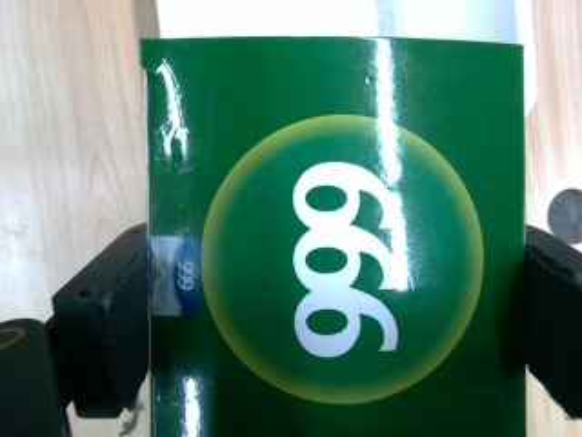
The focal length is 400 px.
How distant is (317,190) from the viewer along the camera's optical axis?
0.252ft

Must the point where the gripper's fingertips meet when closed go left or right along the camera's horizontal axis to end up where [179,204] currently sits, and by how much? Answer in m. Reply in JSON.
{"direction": "left", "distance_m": 0.032}

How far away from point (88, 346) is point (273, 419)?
0.038m

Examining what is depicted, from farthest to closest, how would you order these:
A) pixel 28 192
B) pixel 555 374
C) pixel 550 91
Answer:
pixel 550 91, pixel 28 192, pixel 555 374

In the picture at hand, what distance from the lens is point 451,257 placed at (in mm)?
78

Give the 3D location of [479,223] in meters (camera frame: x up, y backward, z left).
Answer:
(-0.001, -0.078, -0.038)

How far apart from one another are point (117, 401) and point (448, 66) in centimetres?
8.7

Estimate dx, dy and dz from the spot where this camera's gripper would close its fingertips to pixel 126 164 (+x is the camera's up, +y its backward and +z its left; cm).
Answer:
(4.6, -18.2, 13.3)

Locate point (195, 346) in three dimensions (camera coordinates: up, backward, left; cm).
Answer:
(-2.5, -7.8, 1.9)

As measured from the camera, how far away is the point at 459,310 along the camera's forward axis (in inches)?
3.09

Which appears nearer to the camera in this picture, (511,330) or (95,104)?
(511,330)

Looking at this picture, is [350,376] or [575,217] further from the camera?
[575,217]

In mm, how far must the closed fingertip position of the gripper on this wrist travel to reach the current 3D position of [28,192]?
267

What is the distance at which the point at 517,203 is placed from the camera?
0.258 feet

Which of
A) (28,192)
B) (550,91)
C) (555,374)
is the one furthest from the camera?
(550,91)

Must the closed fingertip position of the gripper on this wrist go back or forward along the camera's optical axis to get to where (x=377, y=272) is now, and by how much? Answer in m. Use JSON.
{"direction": "back", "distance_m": 0.035}

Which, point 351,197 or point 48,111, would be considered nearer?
point 351,197

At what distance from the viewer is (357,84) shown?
7.6 centimetres

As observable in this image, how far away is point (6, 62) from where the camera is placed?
0.932 ft

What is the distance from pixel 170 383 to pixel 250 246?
1.25 inches

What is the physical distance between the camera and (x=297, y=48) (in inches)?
2.99

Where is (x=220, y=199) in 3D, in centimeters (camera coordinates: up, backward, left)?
(0.4, -7.7, 1.4)

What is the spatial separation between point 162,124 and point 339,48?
0.122 feet

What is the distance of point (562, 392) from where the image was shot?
0.071 meters

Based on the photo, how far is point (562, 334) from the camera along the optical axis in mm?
70

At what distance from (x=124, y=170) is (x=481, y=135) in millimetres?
271
